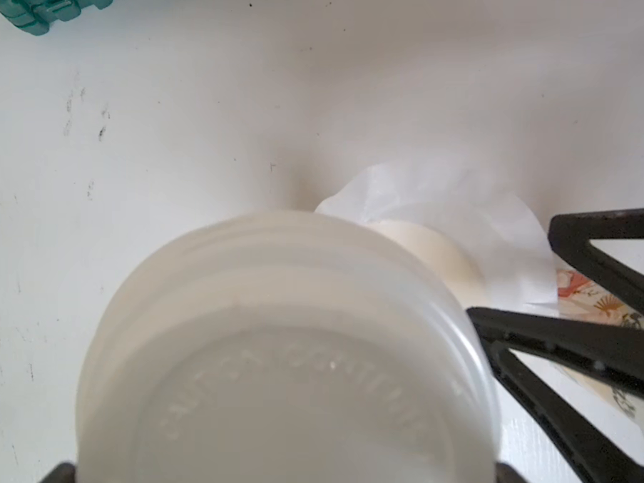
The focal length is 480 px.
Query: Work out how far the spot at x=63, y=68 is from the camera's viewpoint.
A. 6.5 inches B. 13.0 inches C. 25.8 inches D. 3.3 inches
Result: B
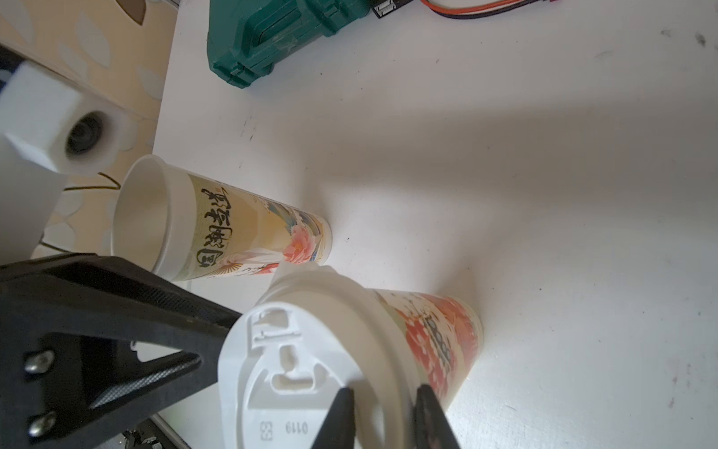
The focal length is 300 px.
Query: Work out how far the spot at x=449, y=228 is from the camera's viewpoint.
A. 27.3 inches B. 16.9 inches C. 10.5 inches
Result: C
